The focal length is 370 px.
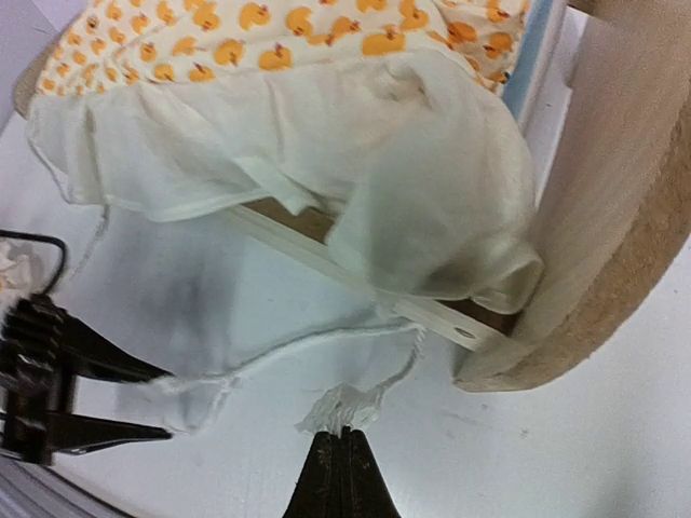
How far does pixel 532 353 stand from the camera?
0.087m

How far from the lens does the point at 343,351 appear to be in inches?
10.15

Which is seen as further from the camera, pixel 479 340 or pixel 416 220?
pixel 479 340

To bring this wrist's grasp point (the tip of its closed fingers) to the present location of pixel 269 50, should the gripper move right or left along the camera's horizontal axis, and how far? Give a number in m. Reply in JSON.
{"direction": "left", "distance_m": 0.026}

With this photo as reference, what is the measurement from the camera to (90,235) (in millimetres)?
343

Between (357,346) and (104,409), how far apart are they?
0.780 ft

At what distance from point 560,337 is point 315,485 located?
0.210 feet

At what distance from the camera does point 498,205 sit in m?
0.116

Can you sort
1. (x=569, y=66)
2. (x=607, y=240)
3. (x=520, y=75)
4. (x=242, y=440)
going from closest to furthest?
1. (x=607, y=240)
2. (x=520, y=75)
3. (x=242, y=440)
4. (x=569, y=66)

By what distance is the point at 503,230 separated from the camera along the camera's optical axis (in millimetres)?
121

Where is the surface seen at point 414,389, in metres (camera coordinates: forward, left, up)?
(0.240, -0.052, -0.088)

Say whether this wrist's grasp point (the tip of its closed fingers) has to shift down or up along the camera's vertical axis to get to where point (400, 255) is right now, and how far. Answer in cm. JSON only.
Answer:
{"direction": "up", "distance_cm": 5.3}

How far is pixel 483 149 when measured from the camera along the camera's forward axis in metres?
0.106

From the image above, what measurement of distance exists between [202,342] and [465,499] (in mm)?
229

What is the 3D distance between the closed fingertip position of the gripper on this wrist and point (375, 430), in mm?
158

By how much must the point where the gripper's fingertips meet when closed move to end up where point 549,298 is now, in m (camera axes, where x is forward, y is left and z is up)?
(0.002, -0.061, 0.040)

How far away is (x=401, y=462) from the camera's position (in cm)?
22.4

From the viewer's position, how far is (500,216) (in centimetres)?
11.8

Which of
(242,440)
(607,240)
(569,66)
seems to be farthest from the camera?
(569,66)

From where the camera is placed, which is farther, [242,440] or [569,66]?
[569,66]

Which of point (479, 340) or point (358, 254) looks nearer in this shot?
point (358, 254)

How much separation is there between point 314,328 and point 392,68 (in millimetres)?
196

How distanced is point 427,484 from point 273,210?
0.661ft

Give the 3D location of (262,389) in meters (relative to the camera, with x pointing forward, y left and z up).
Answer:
(0.258, 0.055, -0.094)

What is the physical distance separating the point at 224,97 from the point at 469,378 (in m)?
0.184

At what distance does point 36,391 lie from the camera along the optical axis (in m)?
0.148

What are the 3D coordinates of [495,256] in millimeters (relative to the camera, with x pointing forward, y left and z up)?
(126, -57, 1)
